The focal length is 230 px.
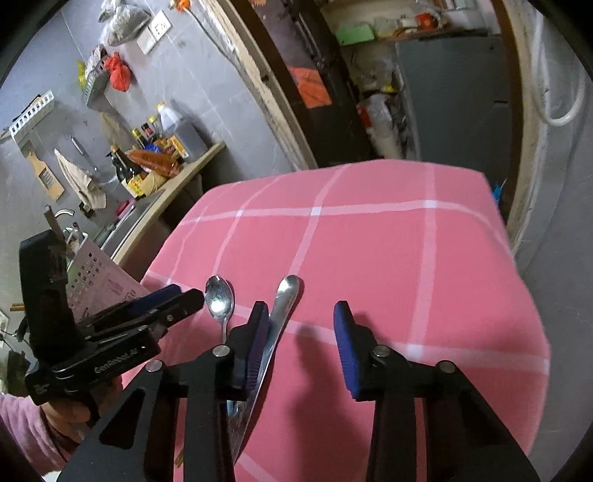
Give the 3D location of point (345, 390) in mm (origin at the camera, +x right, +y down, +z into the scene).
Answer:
(27, 77, 107)

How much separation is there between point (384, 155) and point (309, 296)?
4.915ft

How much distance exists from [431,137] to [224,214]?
86.2cm

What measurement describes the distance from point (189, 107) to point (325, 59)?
0.844 metres

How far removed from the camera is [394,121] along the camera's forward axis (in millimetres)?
1187

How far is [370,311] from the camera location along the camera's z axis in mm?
128

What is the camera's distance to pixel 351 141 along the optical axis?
1.301m

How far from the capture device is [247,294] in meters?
0.192

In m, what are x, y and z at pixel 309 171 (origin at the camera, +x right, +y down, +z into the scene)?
(0.015, -0.099, 0.279)

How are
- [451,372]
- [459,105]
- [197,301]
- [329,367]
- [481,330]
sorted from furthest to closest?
[459,105] > [197,301] > [329,367] > [481,330] > [451,372]

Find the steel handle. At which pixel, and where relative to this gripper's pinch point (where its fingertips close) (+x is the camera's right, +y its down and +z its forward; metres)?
[287, 293], offset (-0.008, -0.006, 0.033)

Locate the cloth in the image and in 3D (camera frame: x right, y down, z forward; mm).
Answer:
(407, 240), at (73, -6, 140)

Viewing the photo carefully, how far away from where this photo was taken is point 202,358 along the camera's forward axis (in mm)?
74

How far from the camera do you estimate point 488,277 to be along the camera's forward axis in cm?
9.8

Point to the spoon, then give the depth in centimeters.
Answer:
[219, 296], 19.7 centimeters

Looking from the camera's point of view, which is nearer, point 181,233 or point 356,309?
point 356,309

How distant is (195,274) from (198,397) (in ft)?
0.714

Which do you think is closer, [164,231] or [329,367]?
[329,367]

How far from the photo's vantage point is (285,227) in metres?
0.212

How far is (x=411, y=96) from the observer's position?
0.615 m

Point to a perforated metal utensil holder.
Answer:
(95,274)
